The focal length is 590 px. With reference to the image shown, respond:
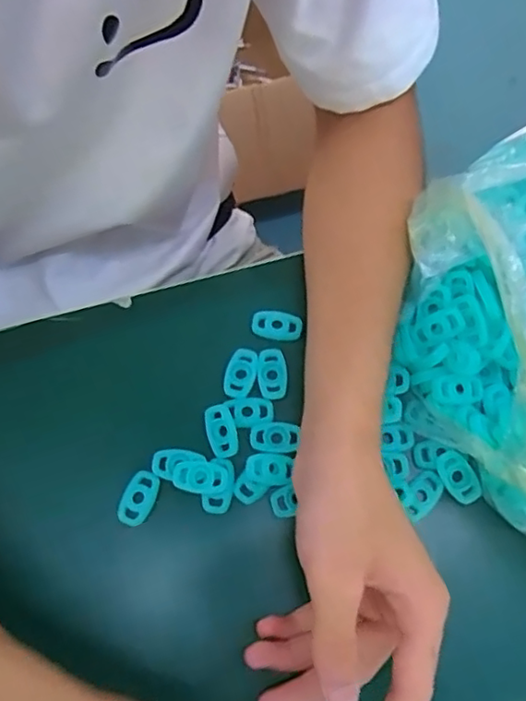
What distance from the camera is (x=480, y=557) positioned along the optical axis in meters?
0.352

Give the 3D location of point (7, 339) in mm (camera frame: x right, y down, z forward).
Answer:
(-181, -7, 419)

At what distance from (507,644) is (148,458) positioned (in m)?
0.267

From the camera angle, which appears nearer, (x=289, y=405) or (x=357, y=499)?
(x=357, y=499)

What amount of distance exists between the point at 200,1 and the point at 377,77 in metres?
0.111

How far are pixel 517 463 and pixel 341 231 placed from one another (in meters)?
0.163

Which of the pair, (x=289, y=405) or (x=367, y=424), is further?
(x=289, y=405)

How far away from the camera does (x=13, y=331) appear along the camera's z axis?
1.385 ft

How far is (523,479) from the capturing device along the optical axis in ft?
0.954

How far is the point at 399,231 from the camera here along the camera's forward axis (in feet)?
1.144

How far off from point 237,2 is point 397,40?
9.4 cm

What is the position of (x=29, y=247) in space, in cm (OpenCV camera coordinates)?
(-16.7, -7.3, 42.5)

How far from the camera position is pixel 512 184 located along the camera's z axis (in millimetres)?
361

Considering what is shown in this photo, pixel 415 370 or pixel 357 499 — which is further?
pixel 415 370

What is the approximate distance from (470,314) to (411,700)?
0.208m

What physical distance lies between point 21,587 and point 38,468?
7.9 centimetres

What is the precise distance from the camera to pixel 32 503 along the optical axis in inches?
15.43

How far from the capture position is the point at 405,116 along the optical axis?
1.210 feet

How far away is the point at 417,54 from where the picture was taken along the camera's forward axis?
0.343 metres

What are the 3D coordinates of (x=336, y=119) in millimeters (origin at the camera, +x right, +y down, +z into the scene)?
(46, -144, 374)

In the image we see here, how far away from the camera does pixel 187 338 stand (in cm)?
47.5

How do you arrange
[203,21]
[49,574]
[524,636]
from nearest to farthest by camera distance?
[203,21]
[524,636]
[49,574]

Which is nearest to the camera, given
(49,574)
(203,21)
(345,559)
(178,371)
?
(345,559)
